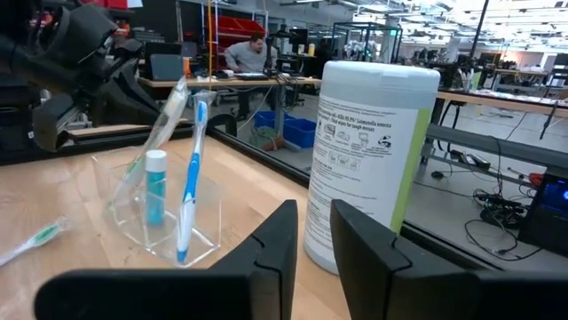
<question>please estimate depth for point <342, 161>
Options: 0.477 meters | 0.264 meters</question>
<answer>0.264 meters</answer>
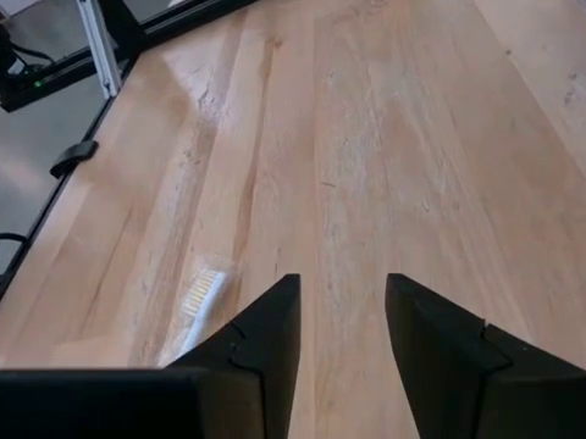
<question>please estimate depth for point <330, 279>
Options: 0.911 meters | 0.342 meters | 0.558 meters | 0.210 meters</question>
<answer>0.210 meters</answer>
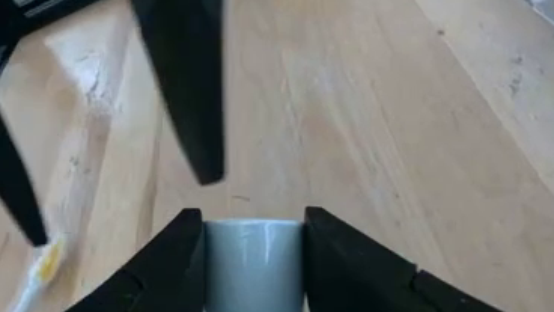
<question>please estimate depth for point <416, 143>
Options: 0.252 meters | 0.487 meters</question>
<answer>0.252 meters</answer>
